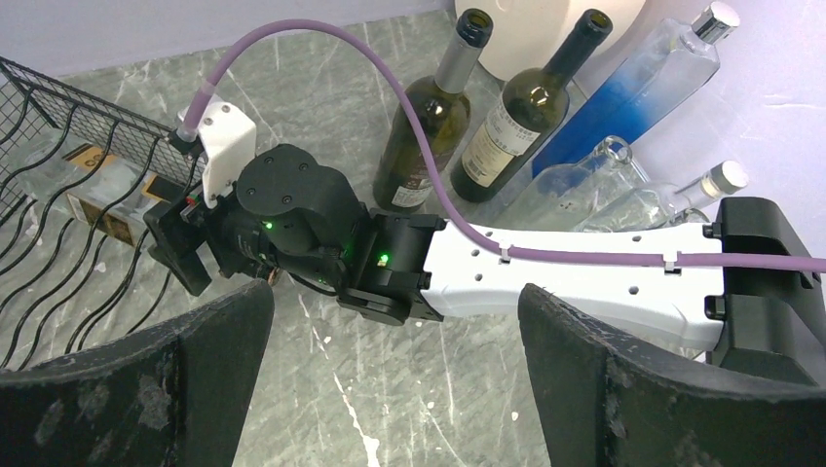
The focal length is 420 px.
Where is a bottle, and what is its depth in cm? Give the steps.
Pixel: (526, 116)
Edges: (508, 83), (556, 126)
Apparent size = √((556 − 508)² + (126 − 83)²) = 64 px
True size ≈ 7.1 cm
Depth = focal length × true size ÷ apparent size = 420 × 7.1 ÷ 64 = 46.6 cm
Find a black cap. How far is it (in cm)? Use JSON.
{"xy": [474, 23], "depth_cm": 32.7}
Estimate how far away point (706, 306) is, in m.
0.22
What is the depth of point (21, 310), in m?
0.42
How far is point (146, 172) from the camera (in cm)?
41.7
